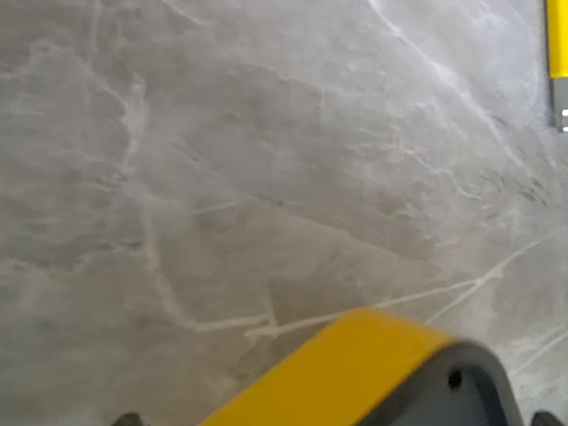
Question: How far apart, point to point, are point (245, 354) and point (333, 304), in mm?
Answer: 28 mm.

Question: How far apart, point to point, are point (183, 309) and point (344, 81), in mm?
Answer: 74 mm.

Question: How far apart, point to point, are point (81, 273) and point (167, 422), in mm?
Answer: 40 mm.

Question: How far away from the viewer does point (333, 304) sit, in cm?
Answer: 14.6 cm.

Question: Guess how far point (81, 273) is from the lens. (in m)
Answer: 0.119 m.

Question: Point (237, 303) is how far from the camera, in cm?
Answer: 13.4 cm.

